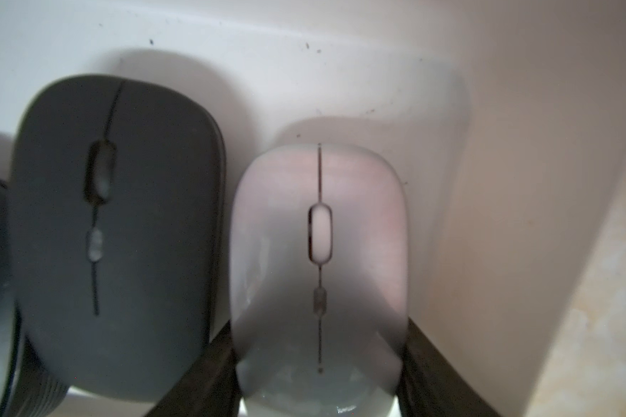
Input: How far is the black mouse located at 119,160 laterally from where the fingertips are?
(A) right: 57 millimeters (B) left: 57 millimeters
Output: (B) left: 57 millimeters
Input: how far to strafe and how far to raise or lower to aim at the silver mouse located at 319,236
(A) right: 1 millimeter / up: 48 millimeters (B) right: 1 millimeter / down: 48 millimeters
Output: (A) right: 1 millimeter / up: 48 millimeters
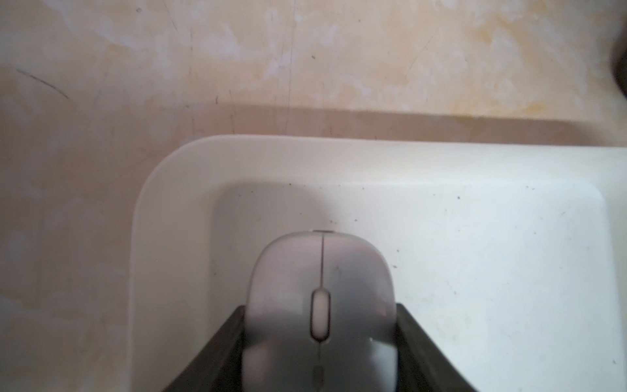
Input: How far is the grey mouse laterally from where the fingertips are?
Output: Right: 2 millimeters
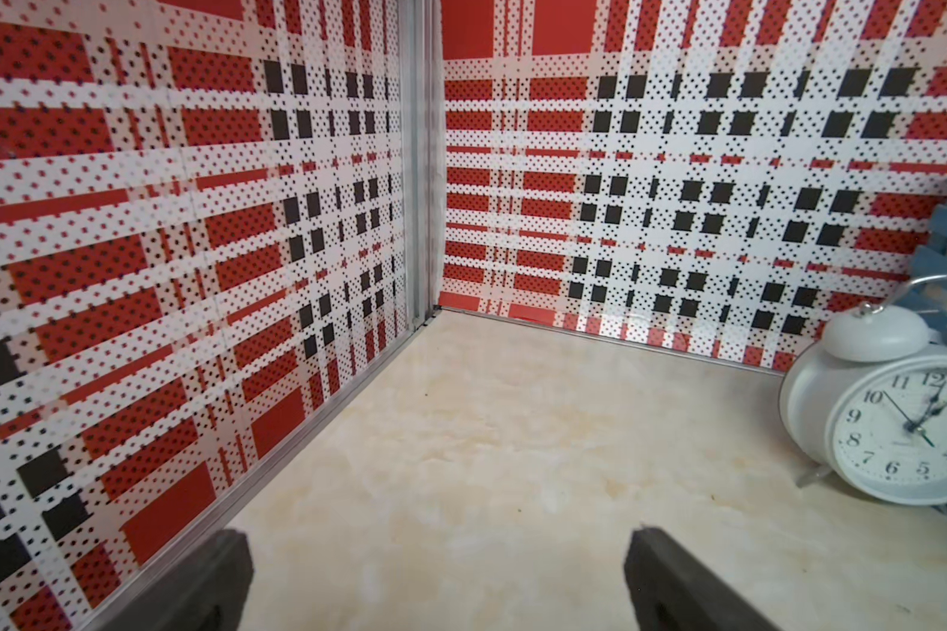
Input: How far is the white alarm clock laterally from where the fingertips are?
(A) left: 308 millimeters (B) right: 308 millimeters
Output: (B) right: 308 millimeters
